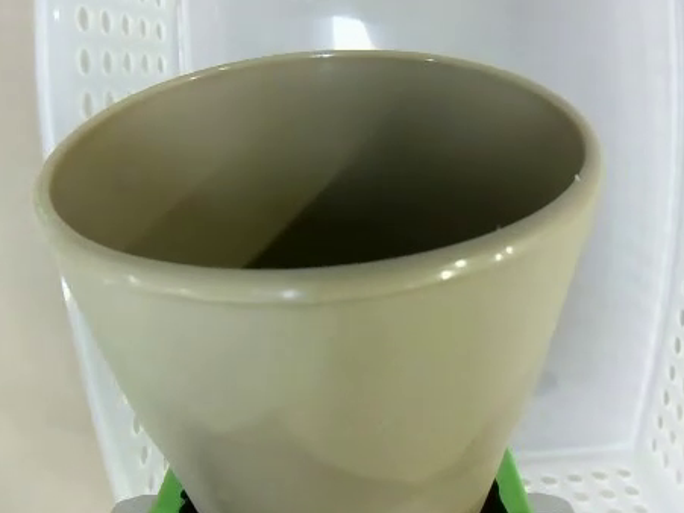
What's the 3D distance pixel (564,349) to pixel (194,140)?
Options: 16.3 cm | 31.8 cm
16.3 cm
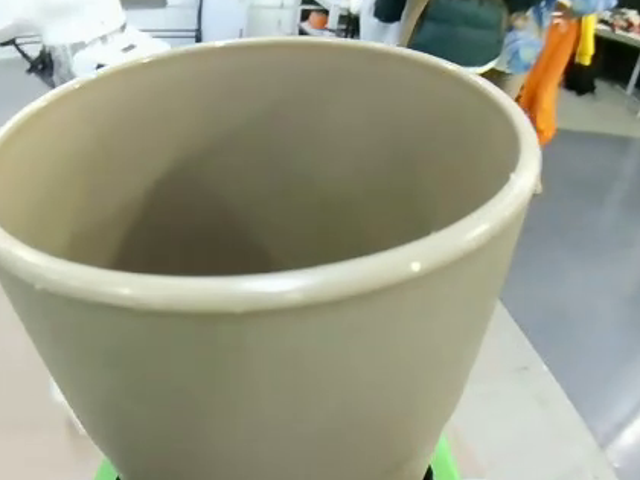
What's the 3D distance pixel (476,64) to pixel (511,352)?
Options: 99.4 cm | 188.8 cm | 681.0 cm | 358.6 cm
99.4 cm
